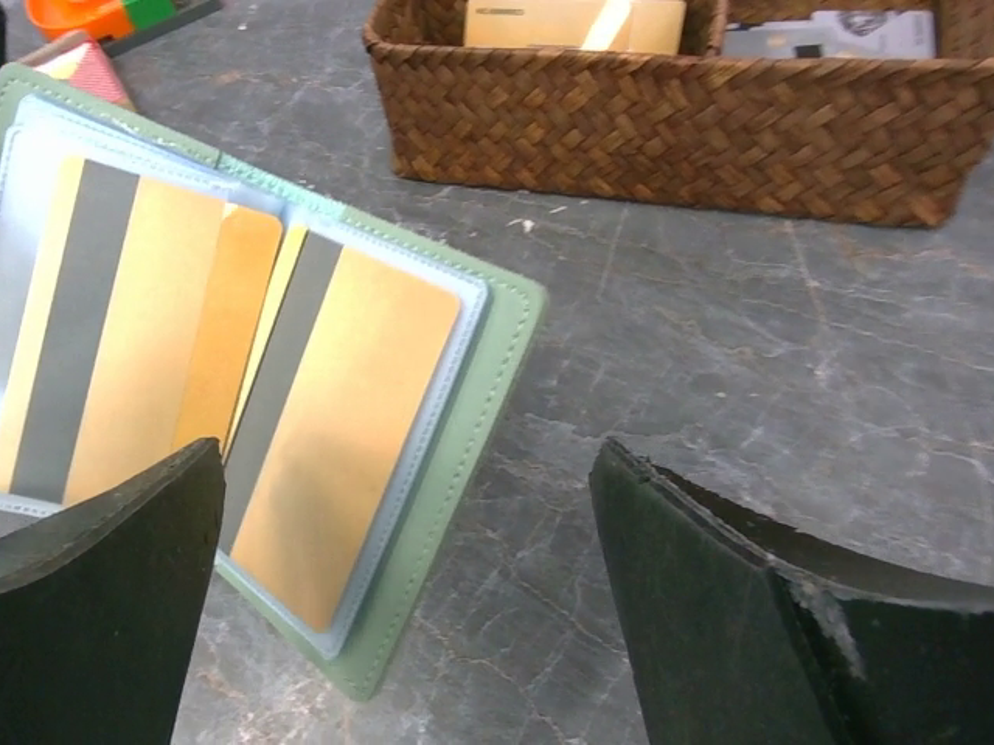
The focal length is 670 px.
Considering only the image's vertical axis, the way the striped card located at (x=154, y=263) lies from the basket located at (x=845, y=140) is down.
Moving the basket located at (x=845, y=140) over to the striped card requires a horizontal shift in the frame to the left.
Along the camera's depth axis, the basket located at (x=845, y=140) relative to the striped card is farther.
